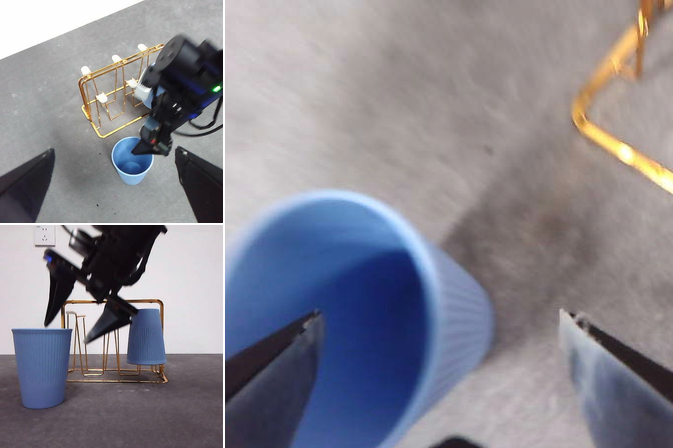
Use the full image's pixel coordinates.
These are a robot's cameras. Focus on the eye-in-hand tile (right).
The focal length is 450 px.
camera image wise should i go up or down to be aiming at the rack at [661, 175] Move the hand up.
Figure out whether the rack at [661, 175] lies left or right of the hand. My answer: right.
